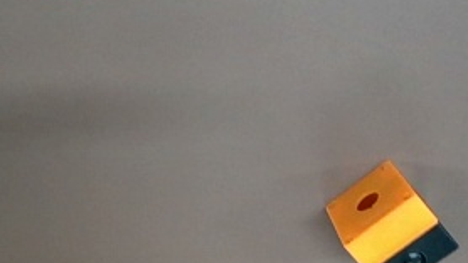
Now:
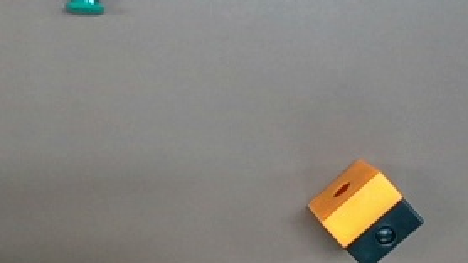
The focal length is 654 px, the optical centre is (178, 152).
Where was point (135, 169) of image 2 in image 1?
[130, 167]
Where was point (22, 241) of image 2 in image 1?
[4, 242]
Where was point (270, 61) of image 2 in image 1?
[291, 48]
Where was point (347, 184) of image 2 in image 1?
[373, 195]
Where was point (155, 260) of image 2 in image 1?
[153, 261]
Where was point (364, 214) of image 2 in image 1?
[392, 239]
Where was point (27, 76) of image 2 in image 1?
[1, 62]
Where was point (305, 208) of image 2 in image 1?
[323, 210]
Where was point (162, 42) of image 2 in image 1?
[162, 24]
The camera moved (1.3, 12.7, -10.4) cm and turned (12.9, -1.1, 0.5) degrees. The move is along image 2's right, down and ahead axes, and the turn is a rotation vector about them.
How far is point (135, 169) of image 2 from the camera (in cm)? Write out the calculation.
In image 1: (130, 167)
Lens distortion: small
Corrected for the turn = (130, 167) rotated by (-12.9, 1.1, -0.5) degrees = (142, 318)
Disparity in y = 318 - 169 = 149 px
Pixels from centre = 318 - 152 = 166 px
Depth = (focal length * move down - pixels from centre * move ahead) / disparity = (654 * 12.7 - 166 * (-10.4)) / 149 = (8305.8 - (-1726.4)) / 149 = 10032.2 / 149 = 67.3 cm
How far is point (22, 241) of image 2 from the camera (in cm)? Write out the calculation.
In image 1: (4, 242)
Lens distortion: small
Corrected for the turn = (4, 242) rotated by (-12.9, 1.1, -0.5) degrees = (9, 400)
Disparity in y = 400 - 241 = 159 px
Pixels from centre = 400 - 152 = 248 px
Depth = (focal length * move down - pixels from centre * move ahead) / disparity = (654 * 12.7 - 248 * (-10.4)) / 159 = (8305.8 - (-2579.2)) / 159 = 10885 / 159 = 68.5 cm
